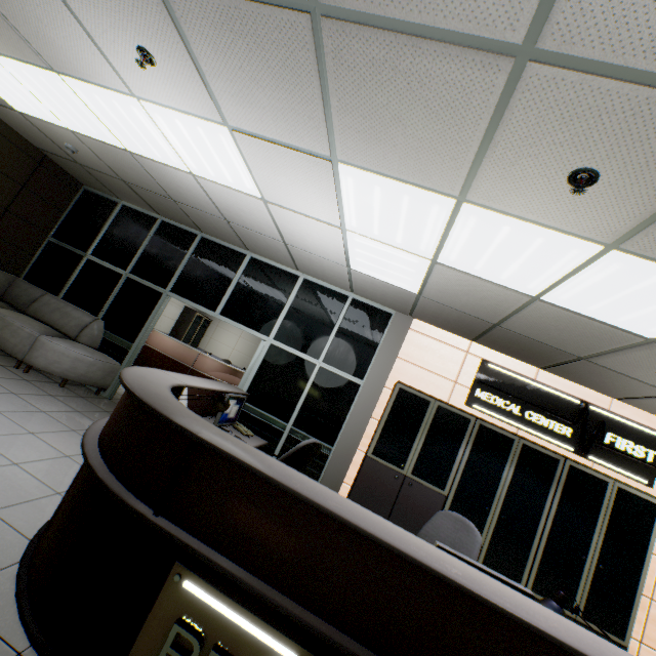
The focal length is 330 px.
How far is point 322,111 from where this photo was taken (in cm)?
216

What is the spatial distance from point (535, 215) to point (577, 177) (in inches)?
15.2

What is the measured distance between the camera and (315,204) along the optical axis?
130 inches

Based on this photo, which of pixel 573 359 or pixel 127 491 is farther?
pixel 573 359

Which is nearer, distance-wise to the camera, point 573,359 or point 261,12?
point 261,12

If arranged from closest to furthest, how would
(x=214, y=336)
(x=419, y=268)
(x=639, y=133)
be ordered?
(x=639, y=133) < (x=419, y=268) < (x=214, y=336)

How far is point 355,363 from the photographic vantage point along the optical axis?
5184 mm

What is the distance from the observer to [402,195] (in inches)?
102

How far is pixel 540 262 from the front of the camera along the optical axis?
259 centimetres

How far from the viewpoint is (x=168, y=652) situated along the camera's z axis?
142 centimetres

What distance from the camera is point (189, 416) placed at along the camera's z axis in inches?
73.7

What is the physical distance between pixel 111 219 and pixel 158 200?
171 centimetres

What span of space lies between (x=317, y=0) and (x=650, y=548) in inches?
232

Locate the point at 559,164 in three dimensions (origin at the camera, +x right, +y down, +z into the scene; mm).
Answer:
(1249, -883, 1772)

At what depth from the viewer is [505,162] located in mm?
1905

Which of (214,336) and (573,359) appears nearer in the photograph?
(573,359)

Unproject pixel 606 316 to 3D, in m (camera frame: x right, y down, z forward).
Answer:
(2.43, -0.10, 2.86)

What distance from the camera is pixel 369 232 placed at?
3.33 meters

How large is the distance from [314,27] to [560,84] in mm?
1217

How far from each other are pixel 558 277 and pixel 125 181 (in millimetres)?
6152

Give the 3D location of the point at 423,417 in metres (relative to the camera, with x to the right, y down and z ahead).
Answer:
(1.26, 1.18, 4.32)

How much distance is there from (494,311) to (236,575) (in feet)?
11.4

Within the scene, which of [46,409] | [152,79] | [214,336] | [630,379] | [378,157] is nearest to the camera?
[378,157]
